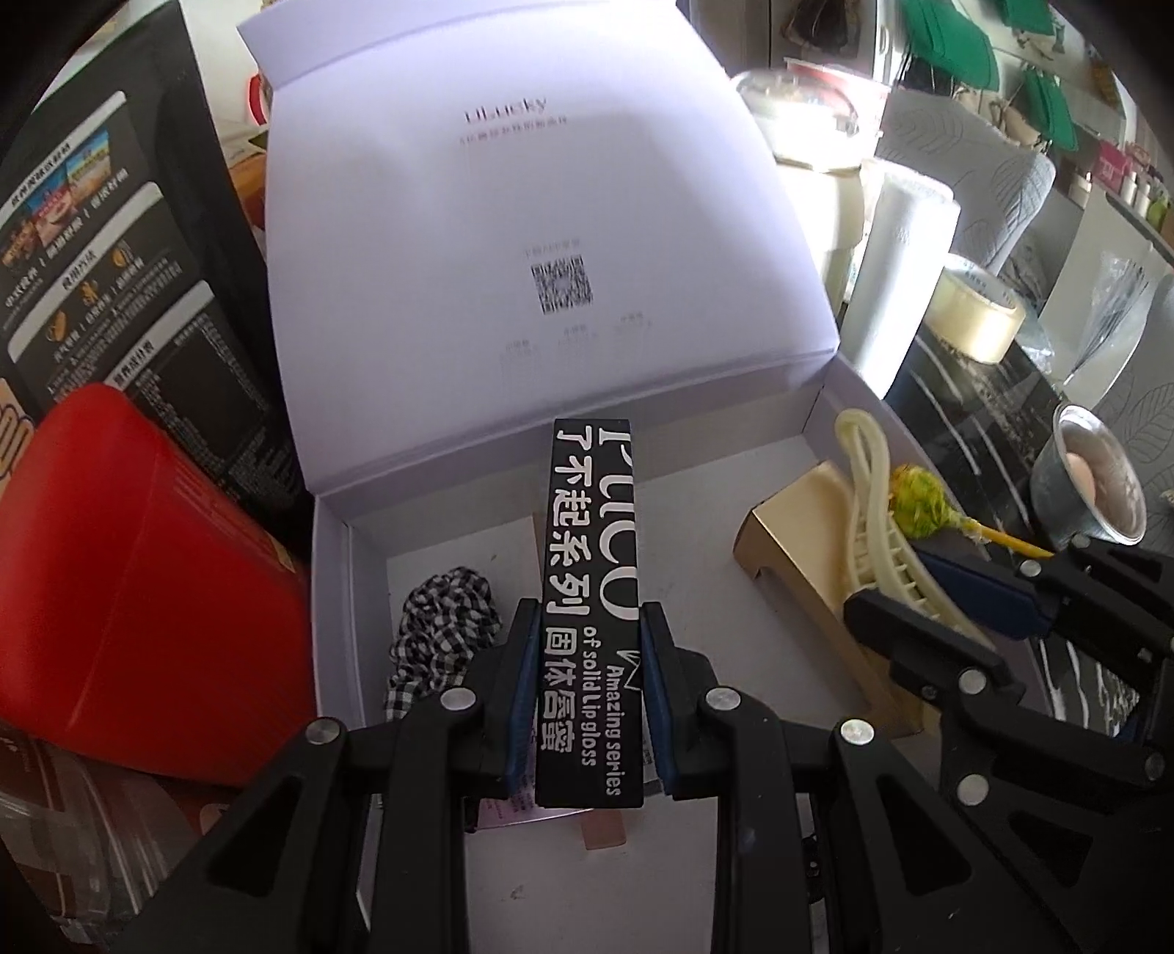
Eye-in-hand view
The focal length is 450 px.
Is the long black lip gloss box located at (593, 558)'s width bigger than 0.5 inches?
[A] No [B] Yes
B

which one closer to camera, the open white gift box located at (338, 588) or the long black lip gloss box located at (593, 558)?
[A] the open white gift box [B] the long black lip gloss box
B

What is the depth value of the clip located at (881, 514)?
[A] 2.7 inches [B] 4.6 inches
B

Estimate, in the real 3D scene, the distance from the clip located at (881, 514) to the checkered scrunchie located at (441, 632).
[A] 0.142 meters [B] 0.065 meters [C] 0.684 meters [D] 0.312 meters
A

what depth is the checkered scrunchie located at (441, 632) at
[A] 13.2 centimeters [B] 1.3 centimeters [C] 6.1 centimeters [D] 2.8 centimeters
A

